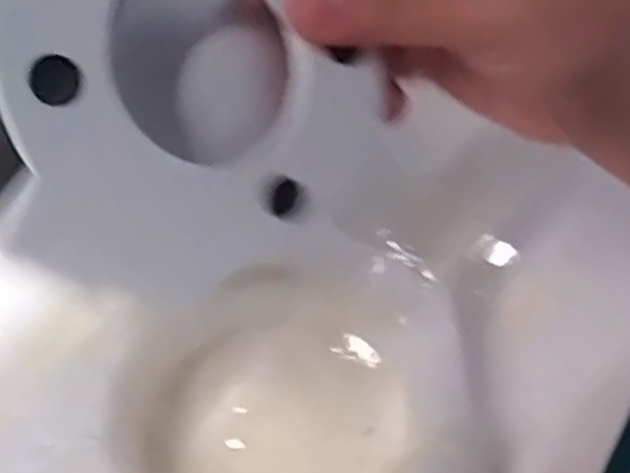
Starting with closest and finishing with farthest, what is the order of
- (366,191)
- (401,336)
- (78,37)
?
(78,37)
(401,336)
(366,191)

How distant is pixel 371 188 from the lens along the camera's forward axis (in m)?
0.340

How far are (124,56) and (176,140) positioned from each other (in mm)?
23

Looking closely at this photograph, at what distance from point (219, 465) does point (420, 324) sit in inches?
3.58

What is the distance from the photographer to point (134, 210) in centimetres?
17.8

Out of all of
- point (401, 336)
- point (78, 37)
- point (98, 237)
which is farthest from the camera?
point (401, 336)

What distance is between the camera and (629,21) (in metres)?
0.187

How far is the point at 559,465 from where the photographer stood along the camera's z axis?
282mm

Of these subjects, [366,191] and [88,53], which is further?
[366,191]

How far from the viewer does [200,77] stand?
18.8 cm

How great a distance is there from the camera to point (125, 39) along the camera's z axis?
178 millimetres

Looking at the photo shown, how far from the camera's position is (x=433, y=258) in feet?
1.099

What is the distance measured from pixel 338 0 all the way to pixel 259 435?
17.3cm

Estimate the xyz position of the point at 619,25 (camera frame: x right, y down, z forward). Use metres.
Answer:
(0.075, -0.052, 0.186)

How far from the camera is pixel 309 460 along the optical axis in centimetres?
28.0

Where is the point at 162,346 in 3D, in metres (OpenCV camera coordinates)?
(-0.054, 0.039, 0.264)

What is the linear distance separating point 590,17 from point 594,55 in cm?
1.1

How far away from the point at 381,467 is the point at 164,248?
0.436 ft

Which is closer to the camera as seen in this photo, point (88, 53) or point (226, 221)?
point (88, 53)

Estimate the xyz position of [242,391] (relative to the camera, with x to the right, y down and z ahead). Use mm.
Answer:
(-29, 61, 294)

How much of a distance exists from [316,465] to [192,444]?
4.7 centimetres

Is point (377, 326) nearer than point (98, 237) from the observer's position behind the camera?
No

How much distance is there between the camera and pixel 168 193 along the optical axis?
0.577 feet
